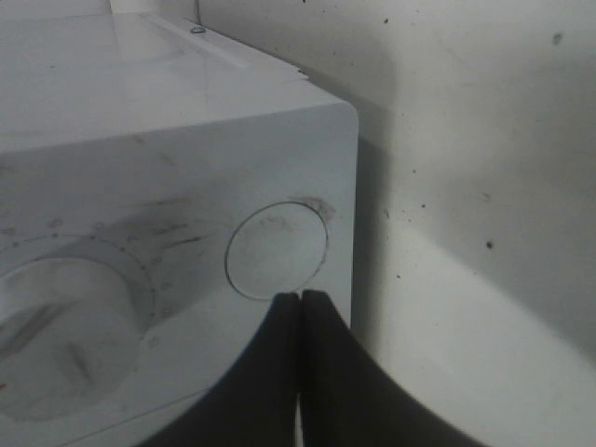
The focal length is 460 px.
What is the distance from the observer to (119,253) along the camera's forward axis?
0.406ft

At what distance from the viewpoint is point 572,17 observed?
9.5cm

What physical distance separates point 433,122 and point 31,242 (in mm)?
112

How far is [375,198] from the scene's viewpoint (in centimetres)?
17.6

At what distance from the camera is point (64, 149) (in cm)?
10.9

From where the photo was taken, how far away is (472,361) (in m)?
0.145

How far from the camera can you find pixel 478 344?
0.141m

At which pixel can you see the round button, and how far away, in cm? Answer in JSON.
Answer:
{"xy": [277, 246], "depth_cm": 14.7}

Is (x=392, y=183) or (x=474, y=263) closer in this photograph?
(x=474, y=263)

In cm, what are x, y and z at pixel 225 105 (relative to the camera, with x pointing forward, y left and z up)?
(13.4, 2.1, 2.9)

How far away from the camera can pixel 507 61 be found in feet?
0.364

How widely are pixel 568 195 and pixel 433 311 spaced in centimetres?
6.7

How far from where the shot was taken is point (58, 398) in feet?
0.374

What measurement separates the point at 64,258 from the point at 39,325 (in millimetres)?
18

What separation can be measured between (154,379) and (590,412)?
0.119m

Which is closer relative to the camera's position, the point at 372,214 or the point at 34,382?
the point at 34,382

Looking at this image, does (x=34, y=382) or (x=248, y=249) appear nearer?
(x=34, y=382)

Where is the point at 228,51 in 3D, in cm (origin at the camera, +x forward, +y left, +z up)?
(21.2, 3.1, 7.0)
